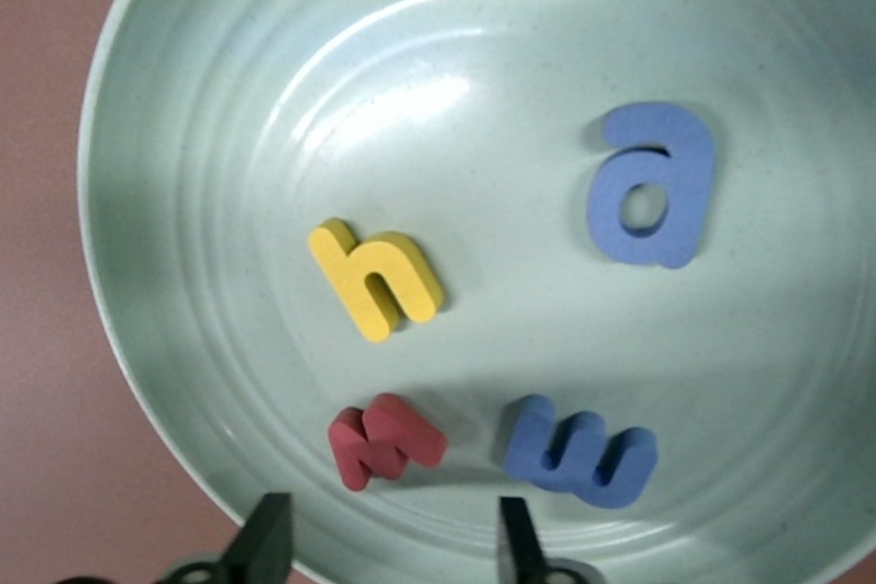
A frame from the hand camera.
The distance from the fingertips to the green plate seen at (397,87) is 120 mm.
